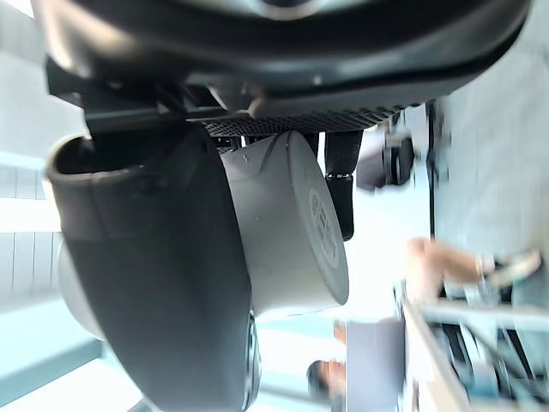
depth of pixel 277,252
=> It's 8.7 cm away.
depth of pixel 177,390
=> It's 6.4 cm away.
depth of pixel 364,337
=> It's 92.1 cm away.
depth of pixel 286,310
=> It's 9.1 cm away.
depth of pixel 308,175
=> It's 9.8 cm away.
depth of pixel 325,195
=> It's 11.0 cm away.
